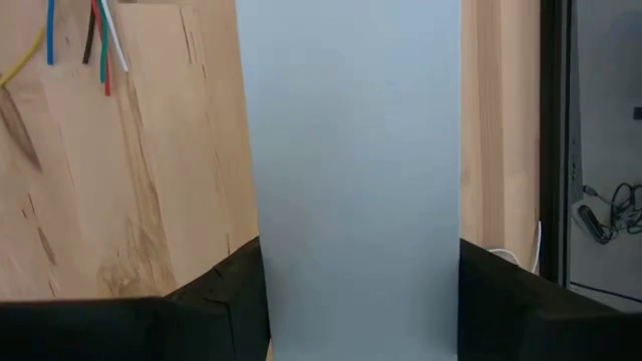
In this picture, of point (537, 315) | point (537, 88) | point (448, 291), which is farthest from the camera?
point (537, 88)

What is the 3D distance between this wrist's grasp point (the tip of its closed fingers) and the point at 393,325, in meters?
0.03

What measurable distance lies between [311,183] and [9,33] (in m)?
0.21

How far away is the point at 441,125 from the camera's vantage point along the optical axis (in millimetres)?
69

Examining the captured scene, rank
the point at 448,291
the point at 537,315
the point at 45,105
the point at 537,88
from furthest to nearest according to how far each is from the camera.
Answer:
the point at 537,88 > the point at 45,105 > the point at 448,291 > the point at 537,315

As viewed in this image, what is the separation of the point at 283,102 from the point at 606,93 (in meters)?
2.08

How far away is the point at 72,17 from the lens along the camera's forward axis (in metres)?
0.18

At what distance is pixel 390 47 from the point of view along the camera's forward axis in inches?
2.60

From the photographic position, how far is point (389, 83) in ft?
0.22

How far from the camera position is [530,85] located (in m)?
0.32

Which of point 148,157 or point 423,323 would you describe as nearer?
point 423,323

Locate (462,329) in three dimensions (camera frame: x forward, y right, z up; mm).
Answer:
(81, 35, -37)

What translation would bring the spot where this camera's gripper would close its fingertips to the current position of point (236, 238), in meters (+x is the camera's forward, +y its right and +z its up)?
(0.121, -0.072, -0.022)

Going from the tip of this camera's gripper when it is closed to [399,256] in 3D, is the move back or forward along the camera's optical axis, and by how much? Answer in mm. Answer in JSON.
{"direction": "back", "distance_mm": 33}

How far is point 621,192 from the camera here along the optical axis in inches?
66.25

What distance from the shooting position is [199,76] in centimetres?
21.1

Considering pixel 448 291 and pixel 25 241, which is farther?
pixel 25 241

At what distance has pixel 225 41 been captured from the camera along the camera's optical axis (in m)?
0.21

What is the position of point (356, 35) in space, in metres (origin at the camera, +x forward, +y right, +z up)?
(0.066, 0.007, 0.030)

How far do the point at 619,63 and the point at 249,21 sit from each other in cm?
216.6

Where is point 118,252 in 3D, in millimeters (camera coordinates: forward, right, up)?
(205, -130, -45)

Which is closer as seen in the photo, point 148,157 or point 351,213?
point 351,213

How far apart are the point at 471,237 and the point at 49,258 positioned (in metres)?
0.33

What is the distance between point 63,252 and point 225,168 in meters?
0.11

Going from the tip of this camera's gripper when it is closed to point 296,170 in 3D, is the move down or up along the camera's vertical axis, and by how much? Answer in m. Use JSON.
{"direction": "up", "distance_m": 0.021}

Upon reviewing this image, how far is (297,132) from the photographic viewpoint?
0.07 metres
